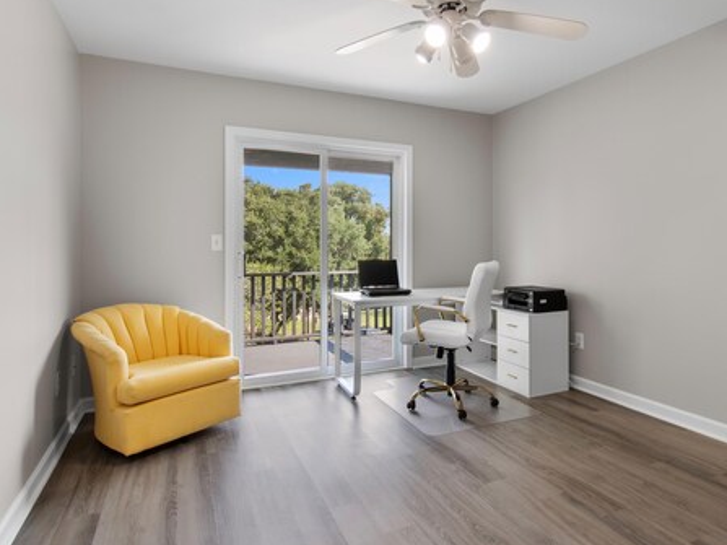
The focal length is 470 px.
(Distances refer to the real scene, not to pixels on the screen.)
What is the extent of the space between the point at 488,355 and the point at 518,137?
2185 millimetres

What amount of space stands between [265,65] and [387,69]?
0.91m

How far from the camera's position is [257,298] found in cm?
439

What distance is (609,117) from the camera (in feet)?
11.3

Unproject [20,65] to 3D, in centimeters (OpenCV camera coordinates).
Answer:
(-149, -91, 224)

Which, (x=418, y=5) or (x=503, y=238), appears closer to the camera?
(x=418, y=5)

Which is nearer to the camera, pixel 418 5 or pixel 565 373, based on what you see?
pixel 418 5

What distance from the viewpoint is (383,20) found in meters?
2.83

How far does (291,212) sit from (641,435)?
3128 mm

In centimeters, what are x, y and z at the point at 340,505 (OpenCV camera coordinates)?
(-9, 106, 223)

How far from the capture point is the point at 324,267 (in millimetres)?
4283

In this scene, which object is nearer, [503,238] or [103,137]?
[103,137]

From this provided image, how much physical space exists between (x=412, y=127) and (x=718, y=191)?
2.64 m

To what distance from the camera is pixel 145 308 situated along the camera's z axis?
346cm

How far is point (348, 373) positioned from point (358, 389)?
2.39ft

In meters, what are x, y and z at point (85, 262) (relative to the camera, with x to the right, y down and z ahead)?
(-1.94, -0.08, 3.59)

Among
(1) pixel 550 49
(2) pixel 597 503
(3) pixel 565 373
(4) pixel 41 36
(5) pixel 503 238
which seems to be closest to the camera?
(2) pixel 597 503

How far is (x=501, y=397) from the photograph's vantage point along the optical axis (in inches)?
143

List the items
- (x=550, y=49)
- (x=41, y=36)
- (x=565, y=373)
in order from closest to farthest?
(x=41, y=36) → (x=550, y=49) → (x=565, y=373)

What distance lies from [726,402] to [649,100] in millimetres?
2058

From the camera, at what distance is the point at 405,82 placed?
12.7 feet

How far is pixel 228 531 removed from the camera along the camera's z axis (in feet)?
6.82

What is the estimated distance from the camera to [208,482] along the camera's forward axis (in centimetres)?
251
